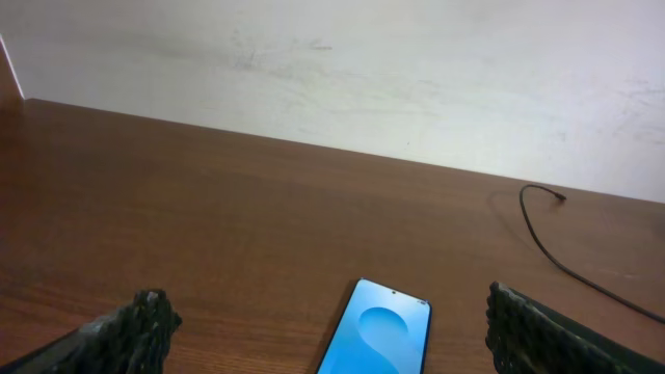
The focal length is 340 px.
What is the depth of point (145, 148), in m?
0.511
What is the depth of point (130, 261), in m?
0.316
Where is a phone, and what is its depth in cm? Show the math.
Pixel: (377, 344)
Opposite edges: (338, 325), (424, 355)
Span in pixels = √((424 − 338)² + (355 − 325)²) = 91 px
True span ≈ 7.4 cm
Depth = focal length × true span ÷ span in pixels = 340 × 7.4 ÷ 91 = 27.6 cm
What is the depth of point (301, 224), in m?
0.409
